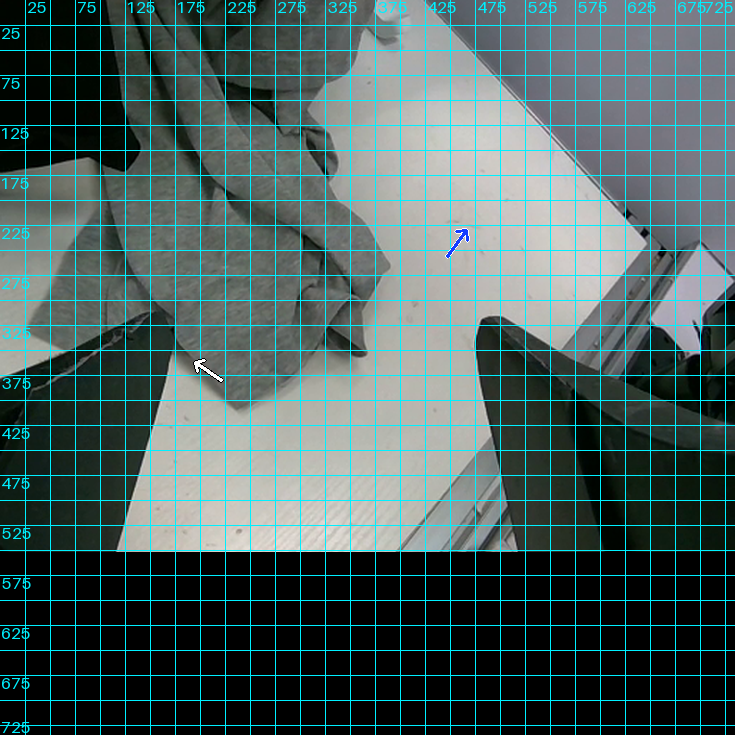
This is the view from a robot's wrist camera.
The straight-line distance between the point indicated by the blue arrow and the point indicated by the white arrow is 27.2 cm.
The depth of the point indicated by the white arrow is 32.6 cm.
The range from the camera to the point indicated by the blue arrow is 50.0 cm.
